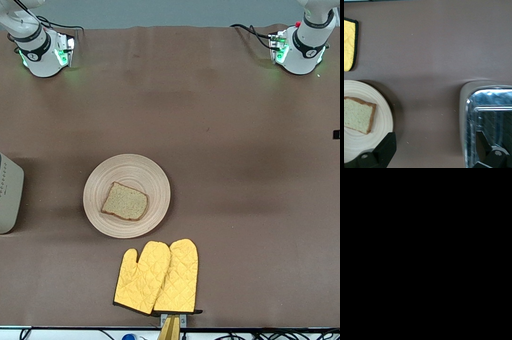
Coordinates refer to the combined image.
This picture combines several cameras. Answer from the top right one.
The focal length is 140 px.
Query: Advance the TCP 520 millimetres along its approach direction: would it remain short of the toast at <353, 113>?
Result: No.
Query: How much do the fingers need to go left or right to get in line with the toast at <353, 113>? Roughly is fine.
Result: Left 311 millimetres.
